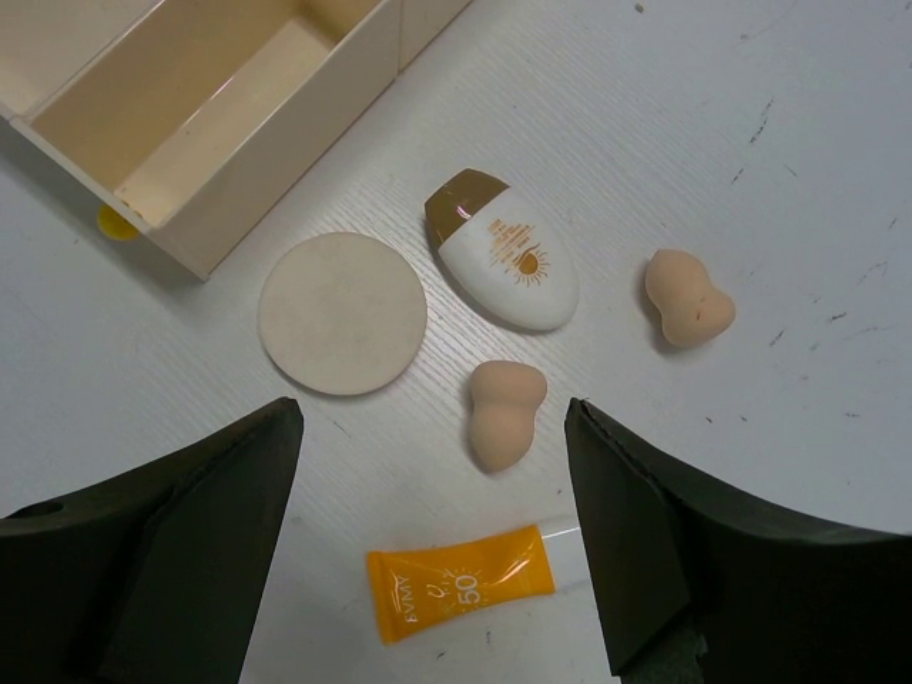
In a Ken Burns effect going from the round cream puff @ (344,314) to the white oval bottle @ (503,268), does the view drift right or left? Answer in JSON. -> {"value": "right"}
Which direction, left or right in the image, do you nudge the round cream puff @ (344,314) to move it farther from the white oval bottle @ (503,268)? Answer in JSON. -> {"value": "left"}
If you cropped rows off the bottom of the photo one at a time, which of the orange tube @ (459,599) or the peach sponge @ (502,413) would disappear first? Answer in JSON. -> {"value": "the orange tube"}
